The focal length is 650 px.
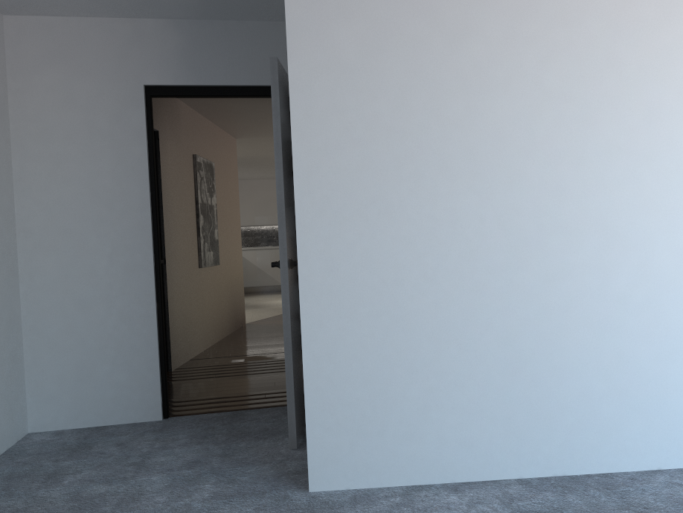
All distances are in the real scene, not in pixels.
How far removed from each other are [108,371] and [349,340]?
204 cm

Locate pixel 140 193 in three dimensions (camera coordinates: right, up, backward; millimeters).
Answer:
(-1233, 393, -4207)

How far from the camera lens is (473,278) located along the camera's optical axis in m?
2.79

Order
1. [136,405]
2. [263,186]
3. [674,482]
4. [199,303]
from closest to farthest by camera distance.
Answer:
[674,482] < [136,405] < [199,303] < [263,186]

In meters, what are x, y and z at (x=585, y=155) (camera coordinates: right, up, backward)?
(1.06, 0.44, -2.75)

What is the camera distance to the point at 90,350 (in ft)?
13.8

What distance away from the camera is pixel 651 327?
276 centimetres

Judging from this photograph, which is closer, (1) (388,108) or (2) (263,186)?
(1) (388,108)

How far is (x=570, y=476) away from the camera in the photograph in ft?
9.14

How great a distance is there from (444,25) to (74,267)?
2709 millimetres

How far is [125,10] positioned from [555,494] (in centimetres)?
355

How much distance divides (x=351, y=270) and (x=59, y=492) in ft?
5.48

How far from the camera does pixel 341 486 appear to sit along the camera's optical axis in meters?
2.85

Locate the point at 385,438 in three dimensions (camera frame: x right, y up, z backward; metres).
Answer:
(0.19, -0.79, -2.83)

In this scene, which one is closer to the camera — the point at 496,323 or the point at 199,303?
the point at 496,323

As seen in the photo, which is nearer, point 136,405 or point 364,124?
point 364,124

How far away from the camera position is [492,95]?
2.77 meters

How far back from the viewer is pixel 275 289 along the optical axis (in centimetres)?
1460

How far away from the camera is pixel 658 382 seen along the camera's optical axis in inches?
109

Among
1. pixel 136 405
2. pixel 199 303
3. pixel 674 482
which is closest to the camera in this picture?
pixel 674 482

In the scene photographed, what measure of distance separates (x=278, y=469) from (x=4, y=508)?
1.15m

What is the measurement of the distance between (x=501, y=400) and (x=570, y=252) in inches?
28.0

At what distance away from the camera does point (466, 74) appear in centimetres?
277
